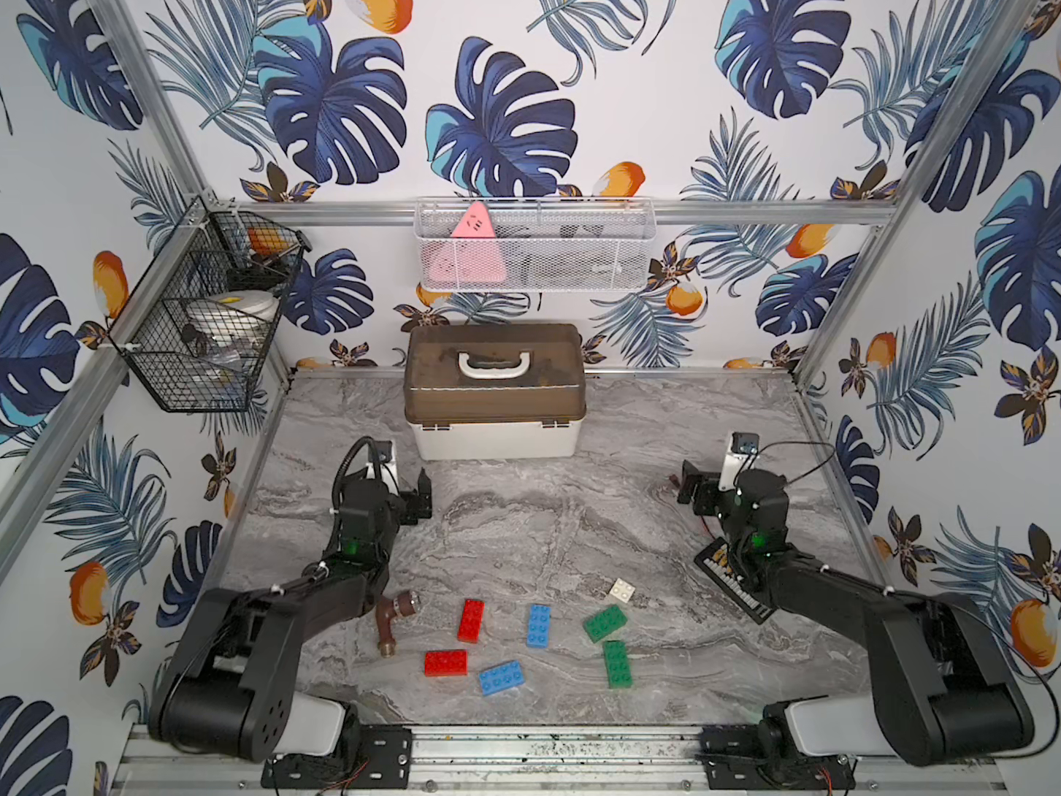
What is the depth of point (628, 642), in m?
0.863
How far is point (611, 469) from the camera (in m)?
1.079
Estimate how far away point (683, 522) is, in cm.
100.2
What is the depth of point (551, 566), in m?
0.948
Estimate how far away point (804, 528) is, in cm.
99.5
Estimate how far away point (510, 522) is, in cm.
99.9
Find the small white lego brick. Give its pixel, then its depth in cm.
(621, 589), 90.3 cm
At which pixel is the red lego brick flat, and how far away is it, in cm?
(436, 661), 83.2 cm
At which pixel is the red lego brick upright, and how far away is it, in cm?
(472, 610), 88.1 cm
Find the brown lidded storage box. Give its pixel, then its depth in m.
(495, 397), 0.955 m
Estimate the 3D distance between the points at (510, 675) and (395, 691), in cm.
17.5
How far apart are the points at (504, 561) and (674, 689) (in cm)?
33.1
